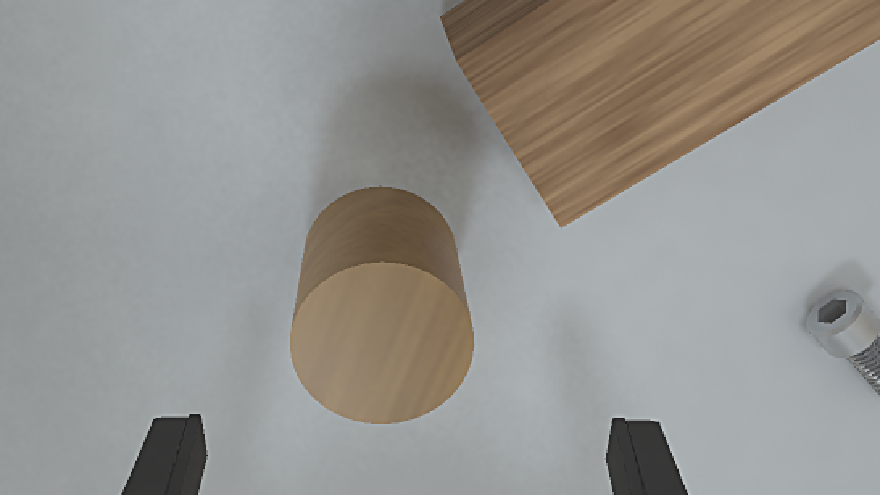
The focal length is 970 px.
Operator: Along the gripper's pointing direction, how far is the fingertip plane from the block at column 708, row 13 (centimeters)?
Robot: Roughly 6.1 centimeters.
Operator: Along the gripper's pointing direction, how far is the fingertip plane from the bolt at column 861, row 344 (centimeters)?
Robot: Roughly 7.8 centimeters.
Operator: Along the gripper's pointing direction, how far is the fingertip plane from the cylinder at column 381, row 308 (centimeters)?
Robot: Roughly 4.8 centimeters.
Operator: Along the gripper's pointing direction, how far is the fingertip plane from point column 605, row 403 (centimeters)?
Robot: Roughly 8.6 centimeters.
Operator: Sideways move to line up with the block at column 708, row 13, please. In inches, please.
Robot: Right 2.2 inches.
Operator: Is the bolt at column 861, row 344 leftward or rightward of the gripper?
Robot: Right.
